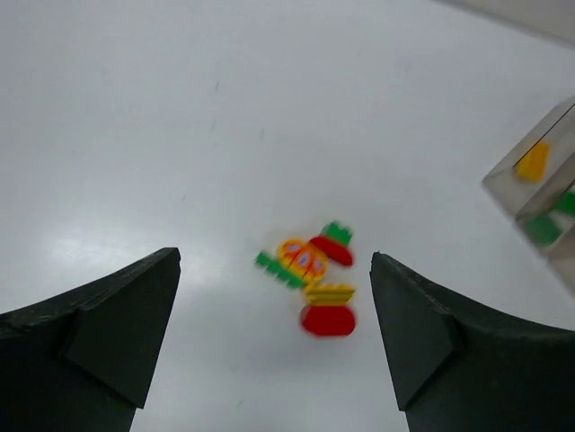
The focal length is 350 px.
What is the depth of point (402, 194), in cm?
50.6
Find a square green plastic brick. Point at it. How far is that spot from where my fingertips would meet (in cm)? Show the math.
Where the fingertips would meet: at (273, 258), depth ≈ 14.9 cm
Square green plastic brick: at (542, 229), depth ≈ 54.0 cm
Forward = object depth − fingertip depth = 54.0 − 14.9 = 39.1 cm
Right of the fingertips ≈ 40.0 cm
Down from the fingertips ≈ -0.2 cm
Distance = √(forward² + right² + down²) = √(39.1² + 40.0² + (-0.2)²) = 55.9 cm
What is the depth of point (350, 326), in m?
0.421
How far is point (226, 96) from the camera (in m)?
0.478
